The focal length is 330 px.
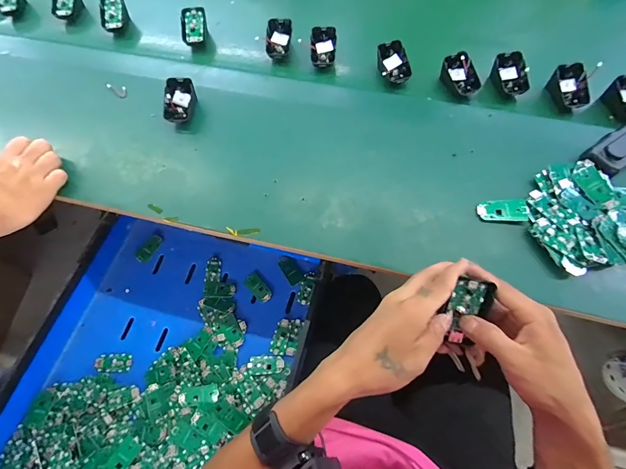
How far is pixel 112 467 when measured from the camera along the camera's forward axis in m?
0.512

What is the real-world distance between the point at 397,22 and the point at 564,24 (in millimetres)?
417

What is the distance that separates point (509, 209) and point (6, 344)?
1522 mm

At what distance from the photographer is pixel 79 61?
621mm

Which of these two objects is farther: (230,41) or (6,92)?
(230,41)

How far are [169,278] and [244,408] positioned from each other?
302mm

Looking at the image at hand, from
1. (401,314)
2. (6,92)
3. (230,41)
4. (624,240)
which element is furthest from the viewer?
(230,41)

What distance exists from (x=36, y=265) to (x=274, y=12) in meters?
1.228

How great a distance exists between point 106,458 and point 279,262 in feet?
1.384

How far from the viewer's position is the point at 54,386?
59.3cm

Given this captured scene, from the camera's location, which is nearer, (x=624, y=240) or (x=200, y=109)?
(x=624, y=240)

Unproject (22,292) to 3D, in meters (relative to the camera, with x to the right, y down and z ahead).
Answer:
(-1.085, 0.216, 1.237)

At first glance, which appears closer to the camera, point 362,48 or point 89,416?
point 89,416

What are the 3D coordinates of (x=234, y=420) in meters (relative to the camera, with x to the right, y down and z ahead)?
(-0.127, 0.300, 0.534)

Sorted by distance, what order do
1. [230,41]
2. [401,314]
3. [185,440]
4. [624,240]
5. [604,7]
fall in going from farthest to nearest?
1. [230,41]
2. [604,7]
3. [185,440]
4. [624,240]
5. [401,314]

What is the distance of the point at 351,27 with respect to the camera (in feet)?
2.948

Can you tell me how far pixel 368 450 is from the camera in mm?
468

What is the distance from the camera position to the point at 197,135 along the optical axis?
0.532 metres

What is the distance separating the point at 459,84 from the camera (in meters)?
0.549

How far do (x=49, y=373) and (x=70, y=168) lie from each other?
1.273ft

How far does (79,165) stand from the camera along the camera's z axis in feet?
1.706

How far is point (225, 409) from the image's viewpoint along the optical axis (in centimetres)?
54.8

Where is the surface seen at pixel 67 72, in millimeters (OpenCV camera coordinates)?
(-454, -299, 613)
